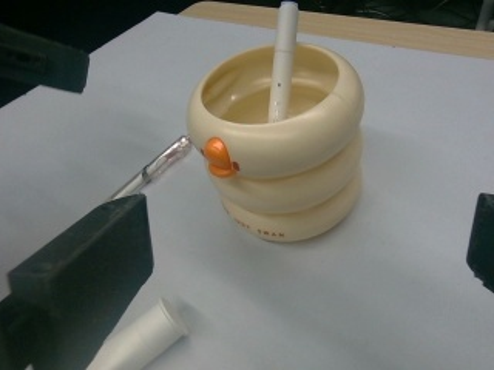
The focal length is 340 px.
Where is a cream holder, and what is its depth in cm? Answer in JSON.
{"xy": [283, 165], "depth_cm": 16.6}
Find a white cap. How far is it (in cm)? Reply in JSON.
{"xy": [133, 347], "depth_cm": 17.9}
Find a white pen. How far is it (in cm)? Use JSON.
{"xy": [287, 25], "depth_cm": 19.4}
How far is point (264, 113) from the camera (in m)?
0.24
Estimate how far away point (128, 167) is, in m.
0.31
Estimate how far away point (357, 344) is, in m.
0.18
